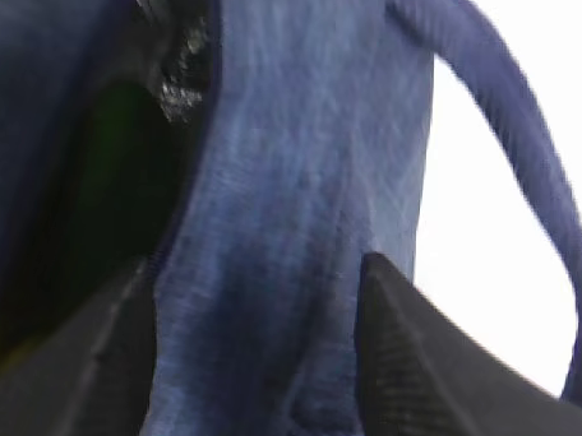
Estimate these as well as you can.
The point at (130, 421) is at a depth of 10.3 cm.
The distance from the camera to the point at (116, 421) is 9.4 cm.
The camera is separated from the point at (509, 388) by 7.9 cm.
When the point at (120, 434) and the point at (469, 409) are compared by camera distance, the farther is the point at (120, 434).
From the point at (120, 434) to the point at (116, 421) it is 0.4 cm.
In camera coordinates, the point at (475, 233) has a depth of 33.0 cm.
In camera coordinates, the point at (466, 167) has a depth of 34.0 cm.
